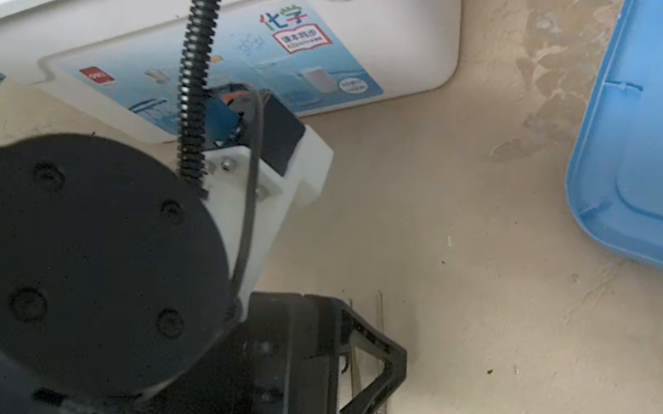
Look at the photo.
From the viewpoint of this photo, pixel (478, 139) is 34.5 cm away.
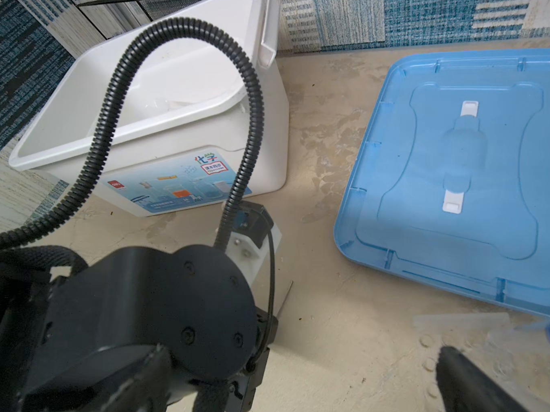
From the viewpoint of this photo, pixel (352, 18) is 49.9 cm away.
